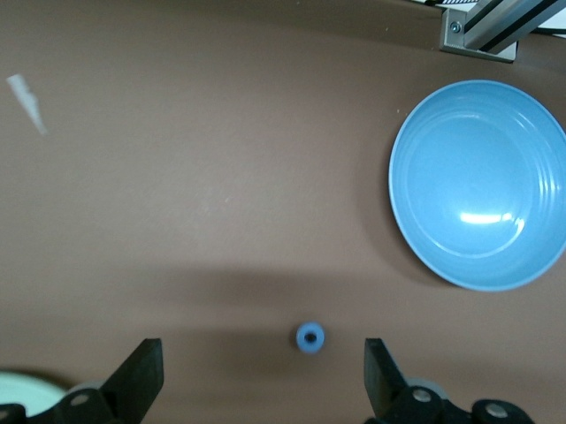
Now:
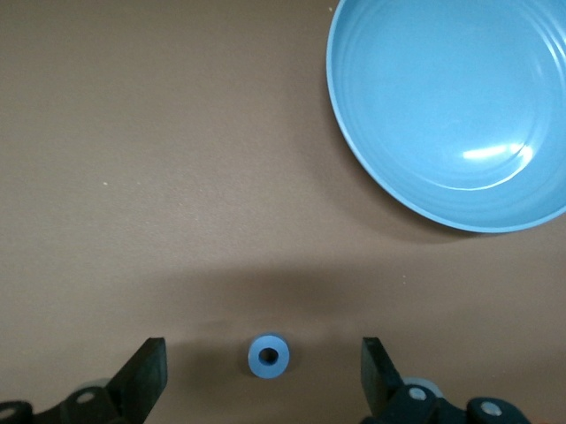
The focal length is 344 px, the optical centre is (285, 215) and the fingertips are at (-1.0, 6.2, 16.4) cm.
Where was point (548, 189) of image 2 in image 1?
[514, 267]
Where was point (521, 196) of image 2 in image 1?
[495, 268]
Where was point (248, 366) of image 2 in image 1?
[296, 342]
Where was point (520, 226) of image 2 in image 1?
[490, 288]
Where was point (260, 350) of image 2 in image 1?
[306, 332]
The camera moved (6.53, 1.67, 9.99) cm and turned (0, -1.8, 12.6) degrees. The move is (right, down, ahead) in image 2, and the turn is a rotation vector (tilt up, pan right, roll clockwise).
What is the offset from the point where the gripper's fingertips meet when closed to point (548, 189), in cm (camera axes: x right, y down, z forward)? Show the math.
In image 1: (514, 267)
Lens distortion: small
With the camera's turn undone = (514, 267) rotated by (0, 1.8, -12.6) degrees = (536, 215)
Disparity in y = 215 - 189 = 26 px
Pixels from centre = 215 - 215 = 0 px
Depth = (focal length * move down - pixels from centre * move ahead) / disparity = (344 * 1.67 - 0 * 9.99) / 26 = (574.48 - 0) / 26 = 574.48 / 26 = 22.1 cm
Right of the camera: about 17.1 cm
Down from the camera: about -1.7 cm
From the fingertips = (right, down, depth) - fingertips = (17.1, -1.7, 22.1) - (-1.0, 6.2, 16.4) = (18.1, -7.9, 5.7) cm
Between the fingers? no
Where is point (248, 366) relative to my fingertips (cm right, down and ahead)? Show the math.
In image 1: (296, 342)
Lens distortion: small
With the camera's turn undone = (296, 342) rotated by (0, 1.8, -12.6) degrees = (334, 336)
Disparity in x = 334 - 248 = 86 px
Pixels from centre = 334 - 285 = 49 px
Depth = (focal length * move right - pixels from centre * move ahead) / disparity = (344 * 6.53 - 49 * 9.99) / 86 = (2246.32 - 489.51) / 86 = 1756.81 / 86 = 20.4 cm
Right of the camera = (x - centre x) * depth / focal length = (248 - 285) * 20.4 / 344 = -2.2 cm
Down from the camera = (y - centre y) * depth / focal length = (366 - 215) * 20.4 / 344 = 9.0 cm
From the fingertips = (right, down, depth) - fingertips = (-2.2, 9.0, 20.4) - (-1.0, 6.2, 16.4) = (-1.2, 2.8, 4.0) cm
Between the fingers? no
